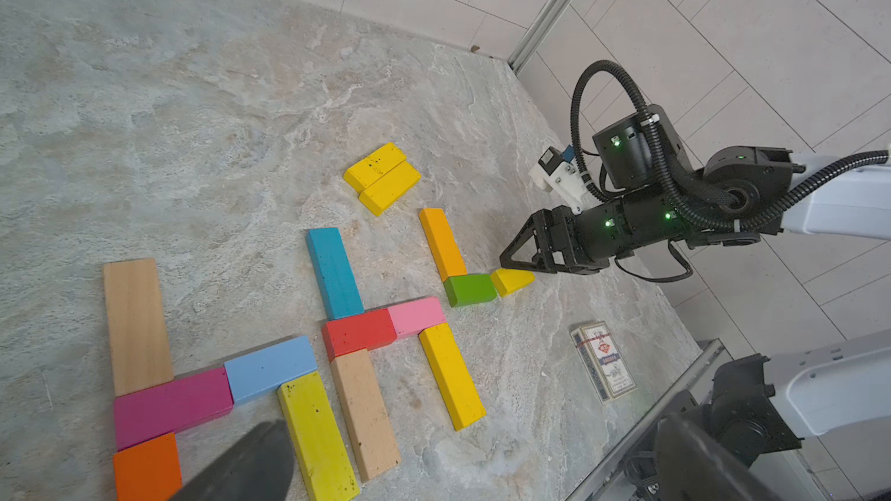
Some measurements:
fingertip distance (the orange block at pixel x=148, y=468):
0.25 m.
viewer distance to the separate yellow block at pixel x=364, y=173:
0.45 m.
the separate yellow block at pixel x=364, y=173 horizontal offset from tool tip:
Left: 0.13 m.
